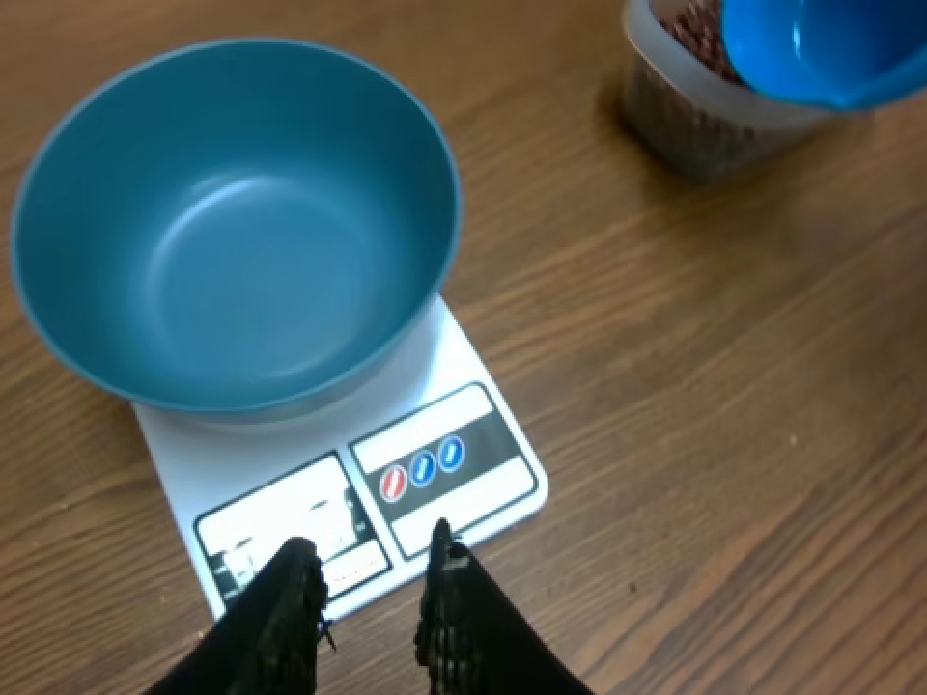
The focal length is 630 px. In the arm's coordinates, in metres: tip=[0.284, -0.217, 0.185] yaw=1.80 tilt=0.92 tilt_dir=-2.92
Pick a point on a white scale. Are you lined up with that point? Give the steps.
White scale: at (344, 475)
Spot straight below the gripper: (376, 629)
Gap right in the picture: about -0.014 m
Gap up in the picture: about 0.060 m
Picture right, in the arm's axes = (cos(yaw), sin(yaw)) = (cos(1.80), sin(1.80)) = (-0.227, 0.974)
Picture up, in the arm's axes = (-sin(yaw), cos(yaw)) = (-0.974, -0.227)
Move = gap right * picture right + gap up * picture up = -0.014 * (-0.227, 0.974) + 0.060 * (-0.974, -0.227) = (-0.055, -0.027) m
Goal = tip + move = (0.284, -0.217) + (-0.055, -0.027) = (0.229, -0.244) m
Length of the move = sqrt((-0.055)^2 + (-0.027)^2) = 0.061 m
Lined up (within 0.02 m)? 0.061 >= 0.02, so no
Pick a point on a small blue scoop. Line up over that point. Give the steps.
Small blue scoop: at (833, 55)
Spot straight below the gripper: (376, 629)
Gap right in the picture: about 0.187 m
Gap up in the picture: about 0.211 m
Picture right, in the arm's axes = (cos(yaw), sin(yaw)) = (cos(1.80), sin(1.80)) = (-0.227, 0.974)
Picture up, in the arm's axes = (-sin(yaw), cos(yaw)) = (-0.974, -0.227)
Move = gap right * picture right + gap up * picture up = 0.187 * (-0.227, 0.974) + 0.211 * (-0.974, -0.227) = (-0.248, 0.134) m
Goal = tip + move = (0.284, -0.217) + (-0.248, 0.134) = (0.036, -0.083) m
Length of the move = sqrt((-0.248)^2 + 0.134^2) = 0.282 m
Lined up before the move (within 0.02 m)? 0.282 >= 0.02, so no
